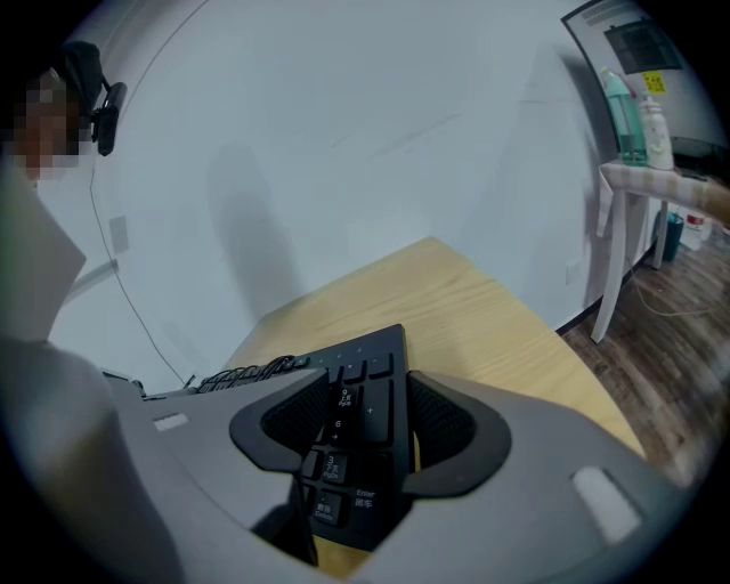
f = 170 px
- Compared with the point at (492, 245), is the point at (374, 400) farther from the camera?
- No
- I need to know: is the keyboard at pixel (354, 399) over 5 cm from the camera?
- Yes
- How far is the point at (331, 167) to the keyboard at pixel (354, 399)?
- Roughly 44.4 cm
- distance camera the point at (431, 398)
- Roughly 8.0 cm
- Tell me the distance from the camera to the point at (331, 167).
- Roughly 35.0 cm
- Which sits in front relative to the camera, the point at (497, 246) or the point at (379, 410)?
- The point at (379, 410)
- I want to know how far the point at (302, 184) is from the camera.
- Roughly 36.8 cm
